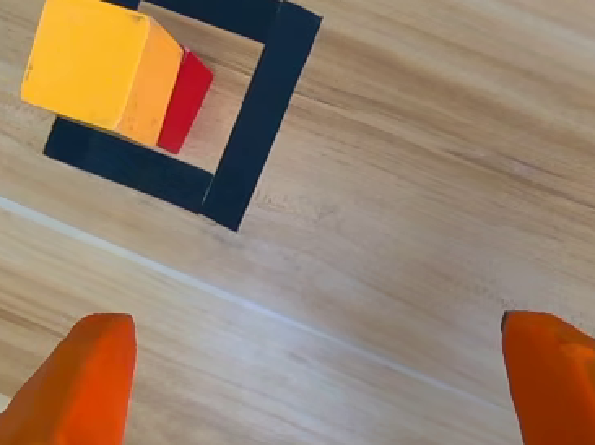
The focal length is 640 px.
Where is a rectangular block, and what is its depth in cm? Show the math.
Position in the image: (194, 75)
Opposite edges: (172, 151), (200, 61)
Size in the image = √((200 − 172)² + (151 − 61)²) = 94 px
True size ≈ 4.0 cm
Distance from the camera = focal length × true size ÷ size in the image = 640 × 4.0 ÷ 94 = 27.2 cm
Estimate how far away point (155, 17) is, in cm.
29.1
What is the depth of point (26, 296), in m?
0.31
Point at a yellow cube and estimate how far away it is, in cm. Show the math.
Position in the image: (104, 62)
Opposite edges: (35, 44), (173, 88)
Size in the image = √((173 − 35)² + (88 − 44)²) = 145 px
True size ≈ 5.0 cm
Distance from the camera = focal length × true size ÷ size in the image = 640 × 5.0 ÷ 145 = 22.1 cm
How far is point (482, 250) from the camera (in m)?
0.28
